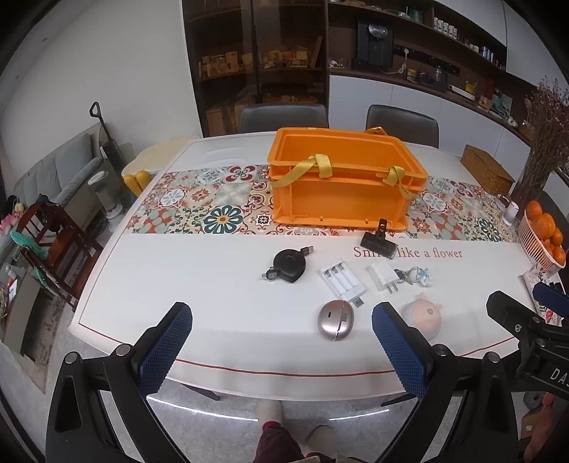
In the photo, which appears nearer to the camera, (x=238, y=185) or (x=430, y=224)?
(x=430, y=224)

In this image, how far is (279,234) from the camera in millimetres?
436

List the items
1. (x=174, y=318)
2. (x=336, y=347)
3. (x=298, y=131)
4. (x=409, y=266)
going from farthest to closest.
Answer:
(x=298, y=131) > (x=409, y=266) > (x=336, y=347) > (x=174, y=318)

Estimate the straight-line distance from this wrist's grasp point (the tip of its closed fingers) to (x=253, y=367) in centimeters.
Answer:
20.1

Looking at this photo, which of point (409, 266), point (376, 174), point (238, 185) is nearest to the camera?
point (376, 174)

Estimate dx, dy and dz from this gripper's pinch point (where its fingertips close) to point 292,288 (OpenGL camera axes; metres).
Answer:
(0.018, -0.041, -0.224)

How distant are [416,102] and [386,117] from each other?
1.806 feet

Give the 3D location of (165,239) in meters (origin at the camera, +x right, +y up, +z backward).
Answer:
(-0.263, 0.007, -0.444)

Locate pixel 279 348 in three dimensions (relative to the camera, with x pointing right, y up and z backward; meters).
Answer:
(-0.003, -0.152, -0.288)

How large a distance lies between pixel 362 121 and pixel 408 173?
1.06 meters

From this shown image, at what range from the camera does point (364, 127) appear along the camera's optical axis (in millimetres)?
1157

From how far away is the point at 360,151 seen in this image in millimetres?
472

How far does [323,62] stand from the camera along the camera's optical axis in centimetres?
97.0

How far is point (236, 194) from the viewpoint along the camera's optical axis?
0.54 meters

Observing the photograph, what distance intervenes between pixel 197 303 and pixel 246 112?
2.641 feet

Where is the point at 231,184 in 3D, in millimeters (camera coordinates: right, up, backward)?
(-137, 157, -571)

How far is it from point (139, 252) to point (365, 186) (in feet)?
1.62

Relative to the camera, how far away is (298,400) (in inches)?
9.26

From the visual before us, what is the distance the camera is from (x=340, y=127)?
117.7 cm

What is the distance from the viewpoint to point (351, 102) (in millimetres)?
1052

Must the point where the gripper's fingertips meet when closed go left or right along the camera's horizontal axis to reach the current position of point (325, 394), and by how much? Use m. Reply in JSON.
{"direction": "right", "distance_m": 0.059}

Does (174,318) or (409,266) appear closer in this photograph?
(174,318)

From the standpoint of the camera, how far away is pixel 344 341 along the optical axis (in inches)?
11.39

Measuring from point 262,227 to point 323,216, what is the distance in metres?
0.13

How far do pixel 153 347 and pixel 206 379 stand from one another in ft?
0.81

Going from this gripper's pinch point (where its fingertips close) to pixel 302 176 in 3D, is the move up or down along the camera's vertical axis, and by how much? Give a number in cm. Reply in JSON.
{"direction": "up", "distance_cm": 14.7}

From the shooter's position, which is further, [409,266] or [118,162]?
[118,162]
